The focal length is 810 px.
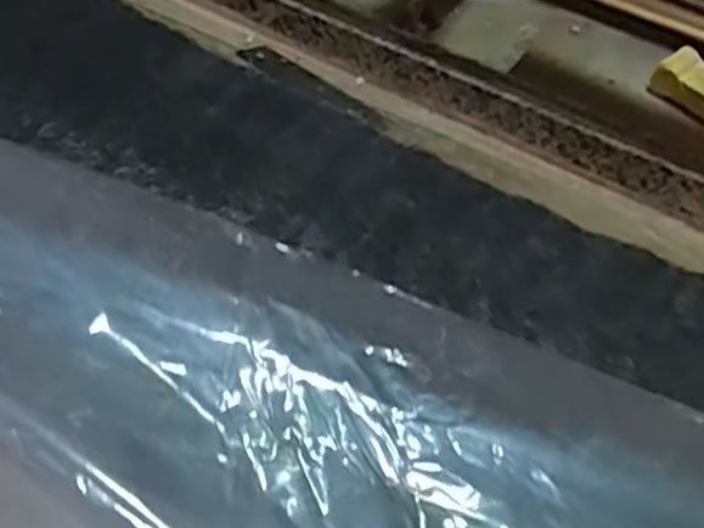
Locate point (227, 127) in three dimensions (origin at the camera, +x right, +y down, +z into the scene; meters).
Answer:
(-0.065, -0.072, 0.420)

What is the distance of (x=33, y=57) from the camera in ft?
1.38

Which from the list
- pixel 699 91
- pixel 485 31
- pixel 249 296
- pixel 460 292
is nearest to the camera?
pixel 249 296

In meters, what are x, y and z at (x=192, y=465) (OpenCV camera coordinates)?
(-0.070, 0.088, 0.349)

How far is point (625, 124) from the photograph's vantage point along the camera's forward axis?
1.350 ft

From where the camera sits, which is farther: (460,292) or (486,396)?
(460,292)

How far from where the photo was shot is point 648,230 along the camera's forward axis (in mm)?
406

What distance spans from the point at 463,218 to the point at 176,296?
5.88 inches

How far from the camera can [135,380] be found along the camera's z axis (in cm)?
32.9

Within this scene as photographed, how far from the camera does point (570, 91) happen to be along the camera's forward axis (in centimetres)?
41.5

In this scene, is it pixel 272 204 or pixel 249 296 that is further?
pixel 272 204

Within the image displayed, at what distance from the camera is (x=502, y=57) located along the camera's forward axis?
1.543 ft

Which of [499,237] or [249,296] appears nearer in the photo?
[249,296]

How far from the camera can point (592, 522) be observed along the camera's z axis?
0.31m

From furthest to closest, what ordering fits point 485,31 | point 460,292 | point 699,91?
point 485,31 → point 699,91 → point 460,292

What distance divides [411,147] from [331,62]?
0.250 feet

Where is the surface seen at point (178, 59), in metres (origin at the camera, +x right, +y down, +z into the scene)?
(-0.096, -0.113, 0.440)

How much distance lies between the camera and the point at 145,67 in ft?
1.41

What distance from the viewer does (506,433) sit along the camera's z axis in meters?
0.33

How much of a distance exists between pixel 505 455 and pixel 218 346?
0.395ft

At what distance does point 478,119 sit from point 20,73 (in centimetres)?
24.3

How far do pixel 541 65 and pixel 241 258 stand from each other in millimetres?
202

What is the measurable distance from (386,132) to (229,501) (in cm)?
20.0
